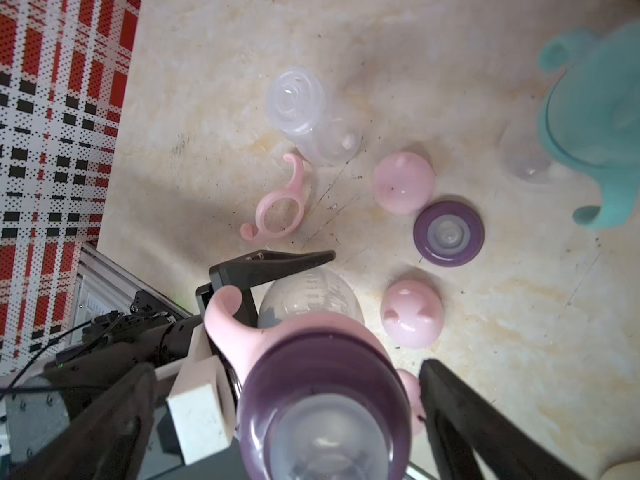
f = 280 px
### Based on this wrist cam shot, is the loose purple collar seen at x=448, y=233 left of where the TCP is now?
No

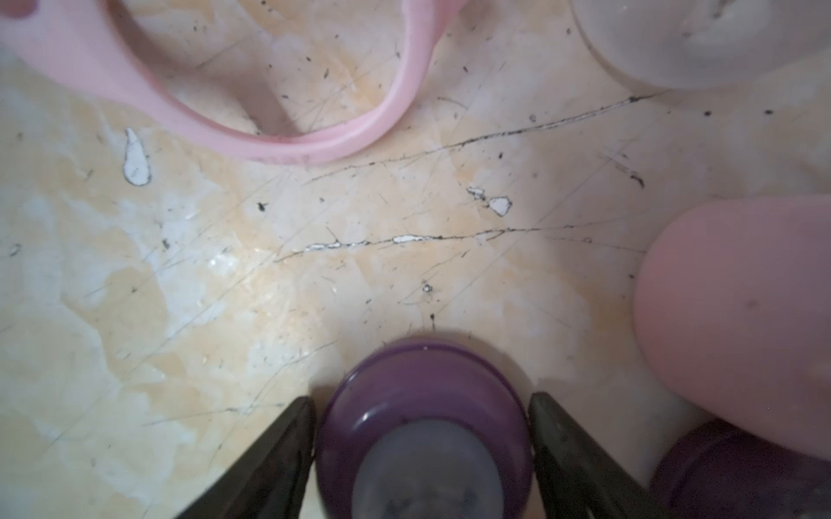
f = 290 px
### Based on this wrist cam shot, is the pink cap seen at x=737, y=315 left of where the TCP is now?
No

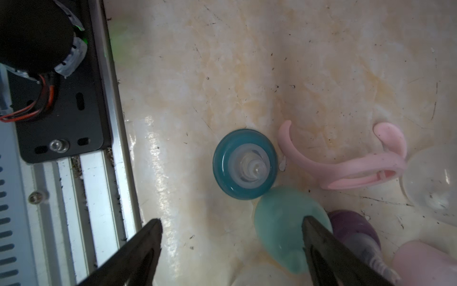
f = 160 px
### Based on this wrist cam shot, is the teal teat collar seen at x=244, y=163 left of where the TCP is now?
No

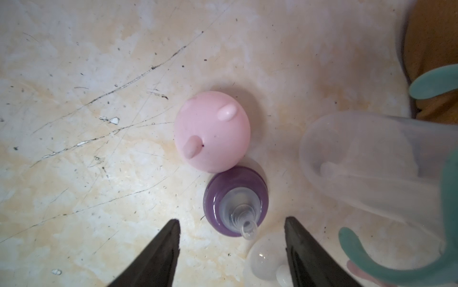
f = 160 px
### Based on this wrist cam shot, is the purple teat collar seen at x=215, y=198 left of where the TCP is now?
Yes

